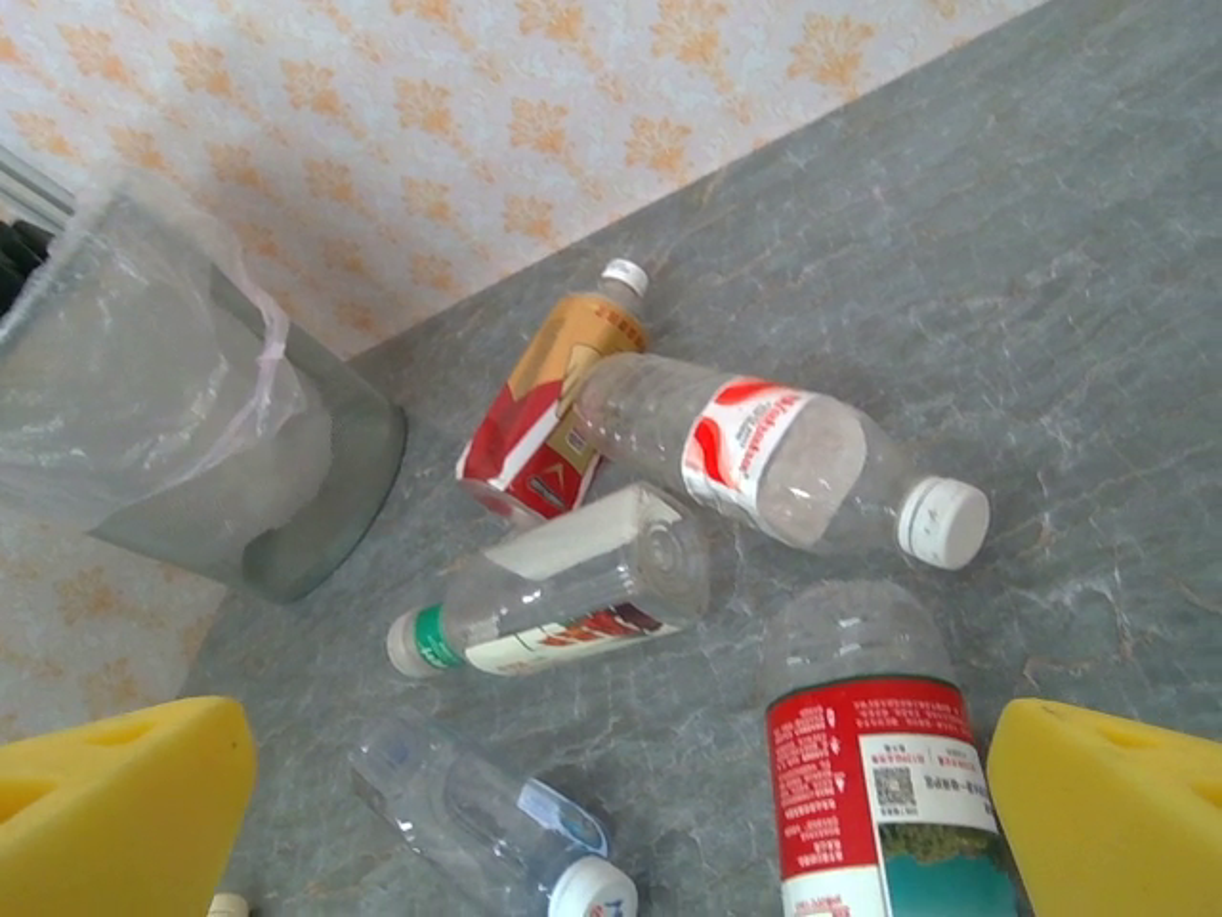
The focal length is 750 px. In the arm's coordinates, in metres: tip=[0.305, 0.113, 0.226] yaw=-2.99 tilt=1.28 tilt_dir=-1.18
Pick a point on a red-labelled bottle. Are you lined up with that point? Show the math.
Red-labelled bottle: at (881, 793)
Spot straight below the gripper: below the image
Offset right in the image ≈ -0.022 m
Offset up in the image ≈ 0.035 m
Image right, in the arm's axes = (cos(yaw), sin(yaw)) = (cos(-2.99), sin(-2.99)) = (-0.989, -0.151)
Image up, in the arm's axes = (-sin(yaw), cos(yaw)) = (0.151, -0.989)
Move = offset right × image right + offset up × image up = -0.022 × (-0.989, -0.151) + 0.035 × (0.151, -0.989) = (0.027, -0.031) m
New position = tip + move = (0.305, 0.113) + (0.027, -0.031) = (0.332, 0.082) m
Distance to move = √(0.027² + (-0.031)²) = 0.041 m
Lined up (within 0.02 m)? 0.041 ≥ 0.02, so no
